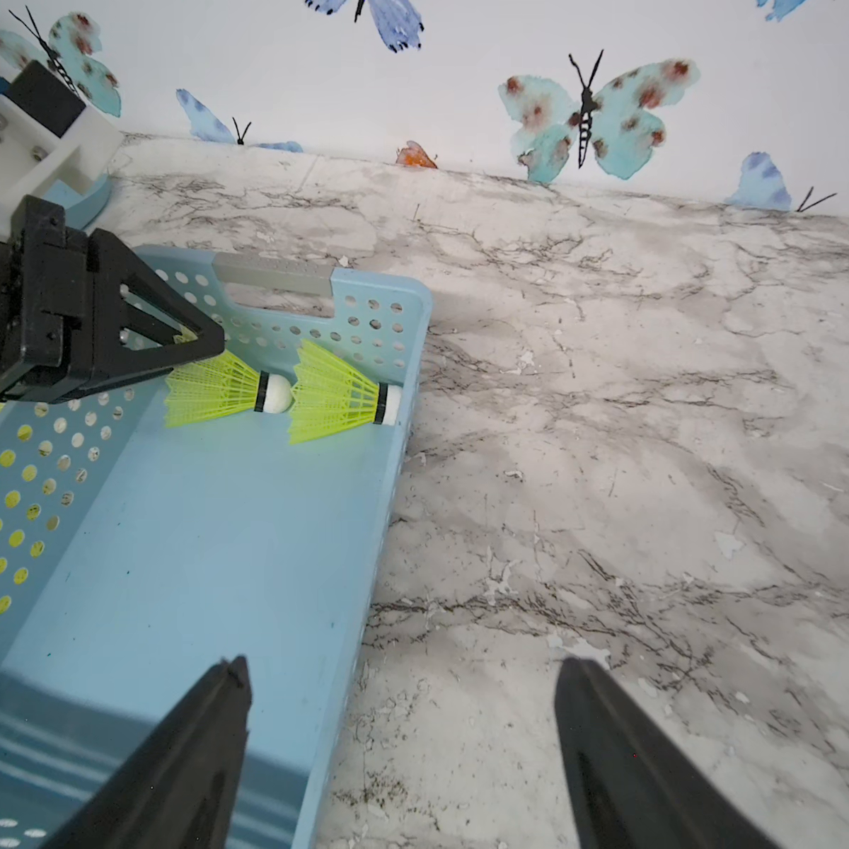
Operator: Left or right: which way must the jaws travel to line up with the shuttlecock at pixel <337, 399>?
Robot: left
Operator: How far from the camera would you say the shuttlecock at pixel <337, 399> is?
Robot: 298 mm
